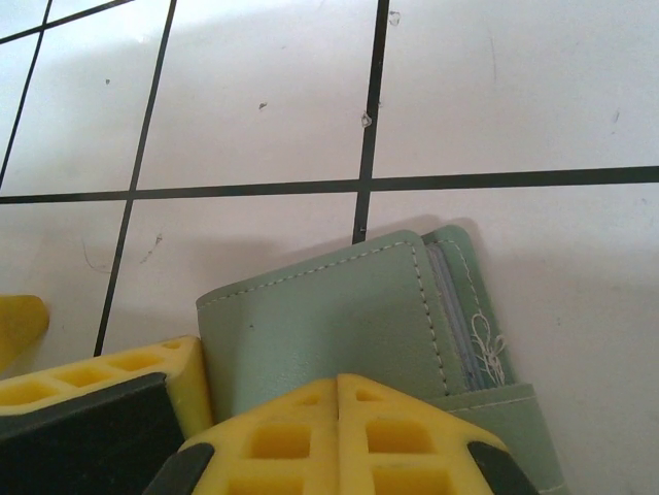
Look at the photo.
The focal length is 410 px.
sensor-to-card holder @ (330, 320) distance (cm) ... 9.9
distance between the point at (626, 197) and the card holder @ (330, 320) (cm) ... 7.1
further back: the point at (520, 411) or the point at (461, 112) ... point at (461, 112)
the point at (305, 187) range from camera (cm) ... 12.2
